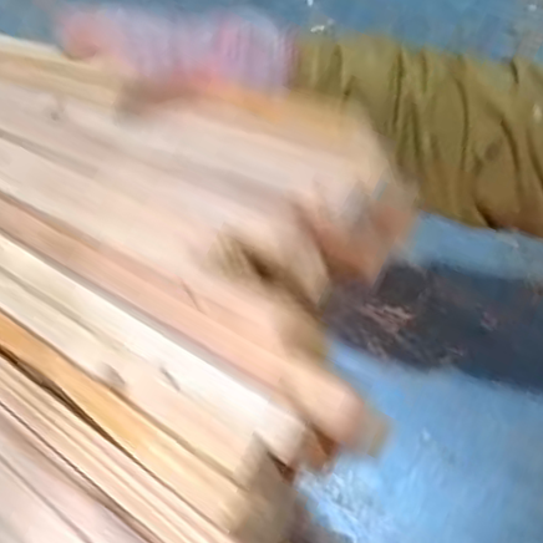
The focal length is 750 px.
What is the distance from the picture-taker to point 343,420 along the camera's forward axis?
259 millimetres

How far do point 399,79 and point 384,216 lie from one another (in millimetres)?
89

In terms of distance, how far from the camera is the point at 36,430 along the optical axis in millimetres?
296

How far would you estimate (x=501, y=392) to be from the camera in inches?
23.04

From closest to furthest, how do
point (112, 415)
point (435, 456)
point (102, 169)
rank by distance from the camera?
point (112, 415)
point (102, 169)
point (435, 456)

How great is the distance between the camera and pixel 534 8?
674 millimetres

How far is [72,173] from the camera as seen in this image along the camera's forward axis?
34.2 cm

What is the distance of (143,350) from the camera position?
0.961 feet

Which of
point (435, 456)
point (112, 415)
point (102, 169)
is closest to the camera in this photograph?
point (112, 415)

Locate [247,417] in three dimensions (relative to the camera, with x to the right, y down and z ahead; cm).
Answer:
(-1.0, 4.8, 26.8)

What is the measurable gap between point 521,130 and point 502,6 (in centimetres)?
38.4

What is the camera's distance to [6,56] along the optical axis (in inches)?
16.73

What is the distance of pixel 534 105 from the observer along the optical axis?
341 millimetres

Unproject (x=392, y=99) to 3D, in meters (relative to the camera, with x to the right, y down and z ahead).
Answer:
(0.054, -0.079, 0.342)

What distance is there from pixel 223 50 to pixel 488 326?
0.358 m

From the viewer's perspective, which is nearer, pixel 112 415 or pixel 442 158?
pixel 112 415

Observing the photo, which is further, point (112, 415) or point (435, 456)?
point (435, 456)

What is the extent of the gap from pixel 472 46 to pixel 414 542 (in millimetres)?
404

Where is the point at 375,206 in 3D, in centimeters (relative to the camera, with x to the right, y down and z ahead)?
(3.7, -2.5, 28.3)

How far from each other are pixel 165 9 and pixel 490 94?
40.1 centimetres

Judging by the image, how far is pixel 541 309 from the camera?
0.606 meters
